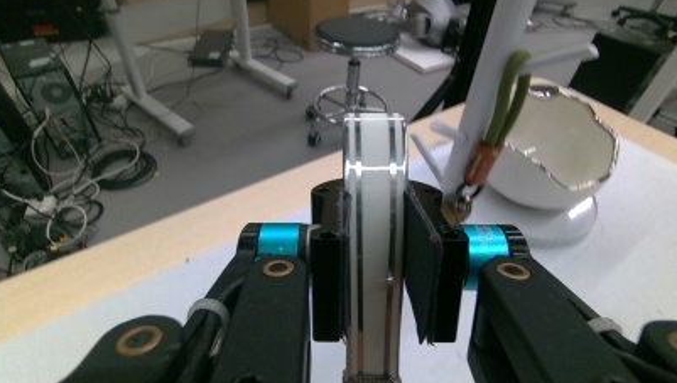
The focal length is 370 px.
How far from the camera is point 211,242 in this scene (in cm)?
36.0

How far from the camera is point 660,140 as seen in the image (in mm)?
560

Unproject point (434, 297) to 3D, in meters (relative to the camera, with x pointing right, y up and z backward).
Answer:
(0.020, -0.022, -0.075)

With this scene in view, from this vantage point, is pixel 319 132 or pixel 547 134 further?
pixel 319 132

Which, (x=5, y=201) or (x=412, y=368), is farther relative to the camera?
(x=5, y=201)

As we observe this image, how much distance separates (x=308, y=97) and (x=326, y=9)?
2.115ft

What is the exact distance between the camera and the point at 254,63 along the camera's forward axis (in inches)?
75.22

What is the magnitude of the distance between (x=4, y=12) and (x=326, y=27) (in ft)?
6.028

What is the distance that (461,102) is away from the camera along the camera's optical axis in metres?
1.487

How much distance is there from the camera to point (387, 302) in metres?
0.091

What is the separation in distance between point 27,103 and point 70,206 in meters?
0.410

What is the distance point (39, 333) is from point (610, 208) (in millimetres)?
572

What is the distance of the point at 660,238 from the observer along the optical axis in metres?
0.391

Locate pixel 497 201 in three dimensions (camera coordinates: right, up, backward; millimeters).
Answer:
(173, -11, -398)

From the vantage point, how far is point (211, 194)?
51.41 inches

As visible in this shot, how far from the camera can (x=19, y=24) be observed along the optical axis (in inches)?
77.04

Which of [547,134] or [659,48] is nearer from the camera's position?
[547,134]

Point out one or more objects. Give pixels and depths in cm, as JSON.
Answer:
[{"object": "bowl", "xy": [563, 151], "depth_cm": 40.5}]
